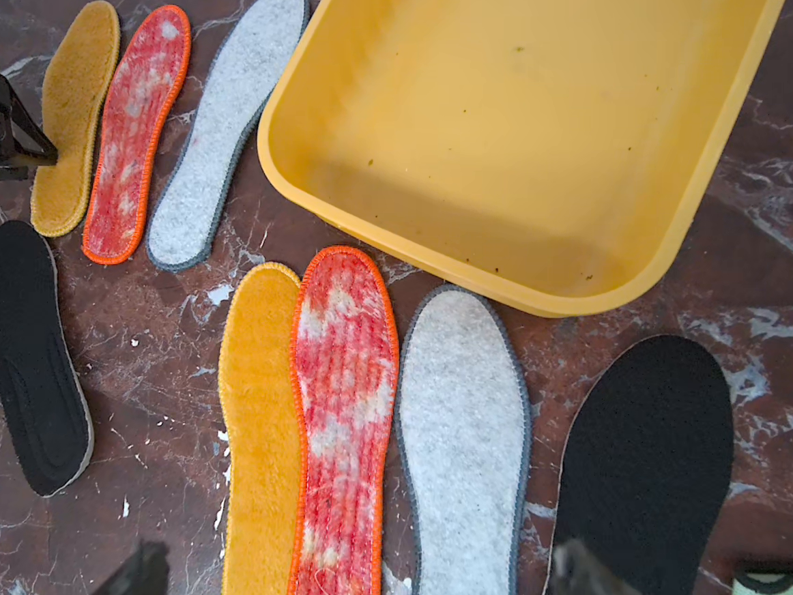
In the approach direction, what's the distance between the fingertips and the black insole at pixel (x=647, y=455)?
5.3 inches.

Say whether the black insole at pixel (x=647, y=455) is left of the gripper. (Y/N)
N

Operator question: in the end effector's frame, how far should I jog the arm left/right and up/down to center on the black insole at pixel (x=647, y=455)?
Right by 6.4 inches; down by 4.0 inches.

